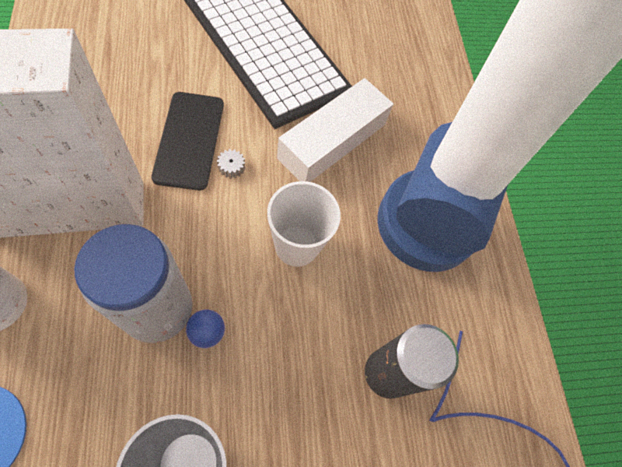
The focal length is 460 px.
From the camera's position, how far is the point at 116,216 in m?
0.505

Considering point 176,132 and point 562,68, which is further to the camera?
point 176,132

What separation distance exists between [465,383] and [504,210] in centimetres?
23.4

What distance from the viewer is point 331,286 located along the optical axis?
1.748 feet

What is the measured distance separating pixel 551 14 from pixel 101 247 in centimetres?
35.6

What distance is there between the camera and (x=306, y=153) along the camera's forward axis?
548 mm

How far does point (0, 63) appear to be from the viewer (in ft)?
1.065

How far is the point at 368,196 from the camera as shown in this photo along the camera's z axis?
586 millimetres

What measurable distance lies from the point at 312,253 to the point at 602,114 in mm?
1954

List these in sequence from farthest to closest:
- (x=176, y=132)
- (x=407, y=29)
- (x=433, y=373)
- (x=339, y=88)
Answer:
(x=407, y=29)
(x=339, y=88)
(x=176, y=132)
(x=433, y=373)

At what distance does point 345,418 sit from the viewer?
0.477m

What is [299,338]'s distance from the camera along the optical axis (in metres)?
0.505

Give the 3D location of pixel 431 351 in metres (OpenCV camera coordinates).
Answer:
(0.101, 0.098, 0.379)

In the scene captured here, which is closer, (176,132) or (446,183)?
(446,183)

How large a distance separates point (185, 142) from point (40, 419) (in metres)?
0.342

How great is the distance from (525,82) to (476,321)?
311 mm

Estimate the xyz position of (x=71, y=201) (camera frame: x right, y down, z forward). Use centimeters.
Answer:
(-24.2, -3.2, 46.2)

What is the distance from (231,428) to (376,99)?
1.403 feet

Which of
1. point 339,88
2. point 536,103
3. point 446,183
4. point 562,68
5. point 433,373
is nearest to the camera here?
point 562,68

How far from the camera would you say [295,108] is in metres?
0.611

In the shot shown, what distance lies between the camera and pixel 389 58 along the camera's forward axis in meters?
0.684

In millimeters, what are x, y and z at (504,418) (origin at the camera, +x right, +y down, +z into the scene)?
(209, 199, 492)

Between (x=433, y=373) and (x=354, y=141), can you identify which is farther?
(x=354, y=141)
